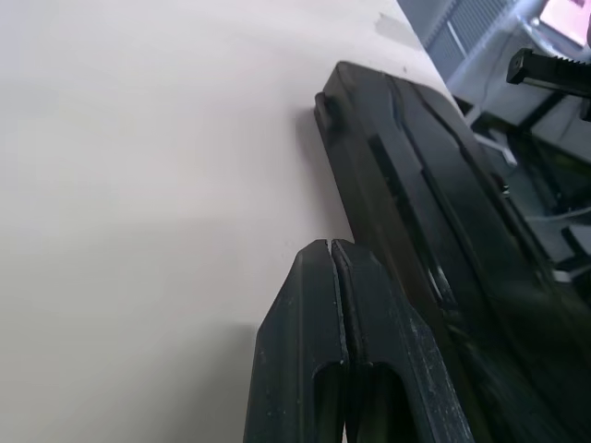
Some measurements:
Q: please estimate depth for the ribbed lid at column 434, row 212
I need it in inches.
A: 5.1 inches
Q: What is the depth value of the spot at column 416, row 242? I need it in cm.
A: 12.1 centimetres
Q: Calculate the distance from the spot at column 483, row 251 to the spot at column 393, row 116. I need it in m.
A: 0.072 metres
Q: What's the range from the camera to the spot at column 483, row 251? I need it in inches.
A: 5.0 inches
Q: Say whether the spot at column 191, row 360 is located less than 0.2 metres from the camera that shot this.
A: yes
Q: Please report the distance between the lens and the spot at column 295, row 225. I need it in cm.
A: 14.1 centimetres
